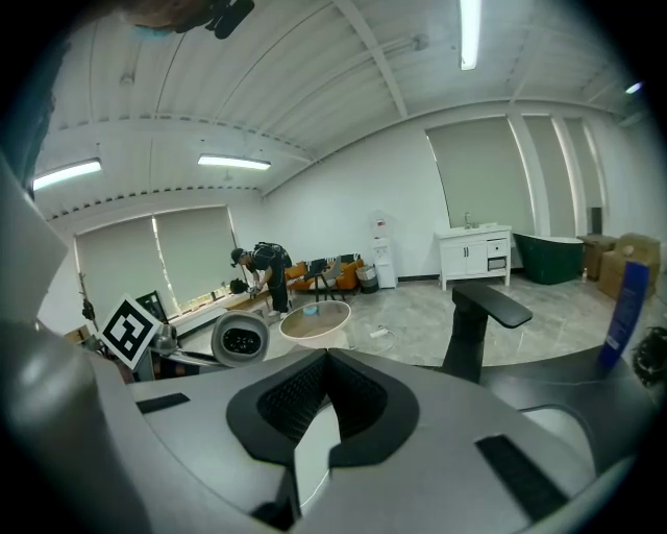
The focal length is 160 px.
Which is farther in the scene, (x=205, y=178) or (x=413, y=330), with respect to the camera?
(x=205, y=178)

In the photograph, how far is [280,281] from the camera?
91.30 inches

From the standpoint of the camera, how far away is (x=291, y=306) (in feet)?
8.77

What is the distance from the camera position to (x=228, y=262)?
3.20 m

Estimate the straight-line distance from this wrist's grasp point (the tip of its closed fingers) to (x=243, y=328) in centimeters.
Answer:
9.4

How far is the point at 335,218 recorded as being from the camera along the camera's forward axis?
2.90 meters

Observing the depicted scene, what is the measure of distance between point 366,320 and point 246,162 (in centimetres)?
268.6

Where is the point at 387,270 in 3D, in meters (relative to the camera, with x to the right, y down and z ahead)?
(0.887, 0.004, 2.409)

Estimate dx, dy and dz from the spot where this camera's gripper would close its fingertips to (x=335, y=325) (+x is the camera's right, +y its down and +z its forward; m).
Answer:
(0.044, 0.477, 1.346)

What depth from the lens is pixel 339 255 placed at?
3.07 meters

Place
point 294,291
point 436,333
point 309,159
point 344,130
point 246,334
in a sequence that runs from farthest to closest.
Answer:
point 294,291, point 309,159, point 344,130, point 436,333, point 246,334

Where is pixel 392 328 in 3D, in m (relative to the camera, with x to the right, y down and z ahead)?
(0.624, 0.588, 1.494)

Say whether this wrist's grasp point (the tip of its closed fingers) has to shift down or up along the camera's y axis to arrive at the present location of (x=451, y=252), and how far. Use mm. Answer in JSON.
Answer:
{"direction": "up", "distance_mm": 277}

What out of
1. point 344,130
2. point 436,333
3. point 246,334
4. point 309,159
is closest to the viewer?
point 246,334

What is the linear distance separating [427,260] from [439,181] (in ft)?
3.98

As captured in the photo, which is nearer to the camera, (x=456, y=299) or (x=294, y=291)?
(x=456, y=299)

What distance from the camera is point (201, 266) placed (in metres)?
2.73

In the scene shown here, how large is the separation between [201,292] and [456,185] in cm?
493.1

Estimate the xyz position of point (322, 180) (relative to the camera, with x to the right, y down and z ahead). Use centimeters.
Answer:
(-16.6, -172.6, 279.2)

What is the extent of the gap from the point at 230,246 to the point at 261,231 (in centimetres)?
84.1

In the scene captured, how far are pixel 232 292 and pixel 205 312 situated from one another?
0.71 metres

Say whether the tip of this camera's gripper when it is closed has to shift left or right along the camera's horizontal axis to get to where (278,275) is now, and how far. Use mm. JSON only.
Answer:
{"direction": "left", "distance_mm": 775}

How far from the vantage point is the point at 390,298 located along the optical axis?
6.950 ft

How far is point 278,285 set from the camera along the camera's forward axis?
2318mm

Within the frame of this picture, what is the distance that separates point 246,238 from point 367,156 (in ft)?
10.13

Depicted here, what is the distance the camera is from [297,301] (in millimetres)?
2835

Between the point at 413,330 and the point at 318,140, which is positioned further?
the point at 318,140
